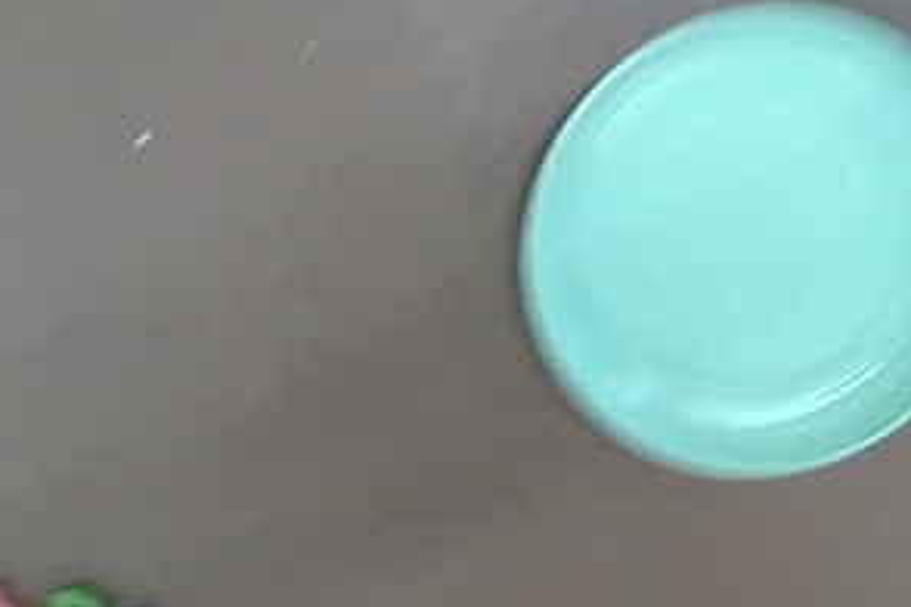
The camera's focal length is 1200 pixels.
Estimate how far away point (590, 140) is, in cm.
50.4
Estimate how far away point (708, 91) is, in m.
0.504
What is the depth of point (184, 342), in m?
0.534
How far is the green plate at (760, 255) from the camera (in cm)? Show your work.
Physical span ≈ 20.0 cm
Edges: (763, 4), (763, 475)
Span in pixels = 475 - 4 = 471 px
Depth = focal length · physical span / span in pixels = 1200 · 20.0 / 471 = 51.0 cm
